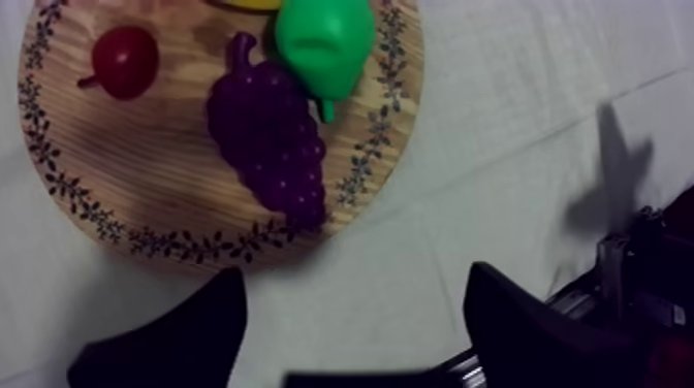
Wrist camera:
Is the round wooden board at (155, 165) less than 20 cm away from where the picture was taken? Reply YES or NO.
NO.
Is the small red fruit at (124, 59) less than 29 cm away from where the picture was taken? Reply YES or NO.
YES.
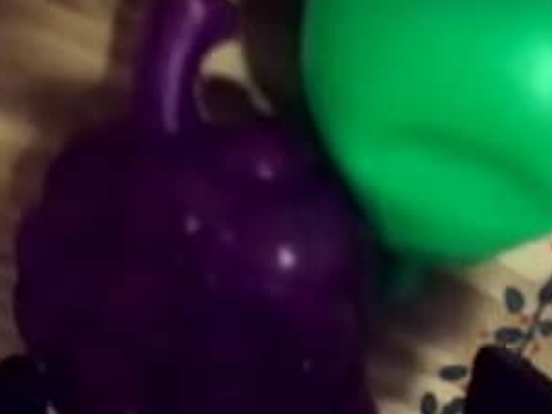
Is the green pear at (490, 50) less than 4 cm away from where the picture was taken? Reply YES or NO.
NO.
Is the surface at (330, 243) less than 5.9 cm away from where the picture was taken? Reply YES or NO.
NO.
